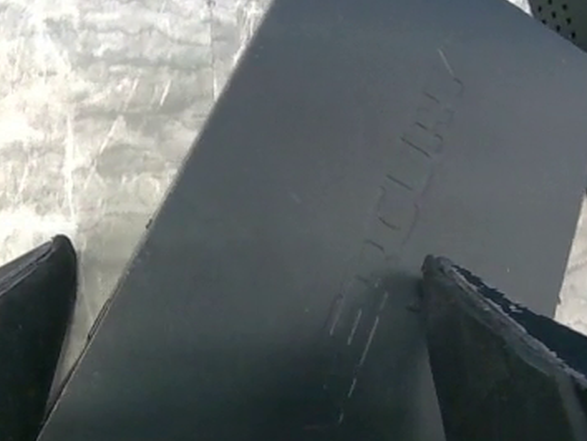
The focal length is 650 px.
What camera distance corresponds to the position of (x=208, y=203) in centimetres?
13.6

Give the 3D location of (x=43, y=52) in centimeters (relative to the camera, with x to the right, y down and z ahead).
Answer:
(-6.4, -4.3, 16.2)

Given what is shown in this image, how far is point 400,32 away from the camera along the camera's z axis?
160 millimetres

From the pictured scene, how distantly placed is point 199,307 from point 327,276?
0.094 ft

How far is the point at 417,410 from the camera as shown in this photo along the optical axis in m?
0.143

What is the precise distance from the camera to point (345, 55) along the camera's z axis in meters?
0.153

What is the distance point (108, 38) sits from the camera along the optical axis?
0.169 metres

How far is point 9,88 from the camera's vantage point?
15.8 cm

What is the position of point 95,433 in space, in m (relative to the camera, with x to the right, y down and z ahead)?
(-0.036, 0.039, 0.120)

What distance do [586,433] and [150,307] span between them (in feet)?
0.267

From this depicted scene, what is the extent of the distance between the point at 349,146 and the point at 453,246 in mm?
34

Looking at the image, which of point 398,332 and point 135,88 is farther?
point 135,88

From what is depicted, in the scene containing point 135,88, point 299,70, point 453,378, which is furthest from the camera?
point 135,88

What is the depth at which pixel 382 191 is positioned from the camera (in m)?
0.150

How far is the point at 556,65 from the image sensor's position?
0.582 feet

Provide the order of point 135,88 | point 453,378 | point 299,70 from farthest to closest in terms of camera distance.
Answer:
point 135,88, point 299,70, point 453,378

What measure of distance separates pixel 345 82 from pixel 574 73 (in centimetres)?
7.2

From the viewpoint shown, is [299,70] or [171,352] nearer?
[171,352]

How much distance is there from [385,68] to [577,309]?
0.101m

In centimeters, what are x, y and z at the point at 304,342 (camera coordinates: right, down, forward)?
(0.2, 2.5, 13.7)

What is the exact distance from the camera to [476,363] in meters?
0.112

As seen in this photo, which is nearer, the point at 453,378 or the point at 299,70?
the point at 453,378

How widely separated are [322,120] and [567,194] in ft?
0.231
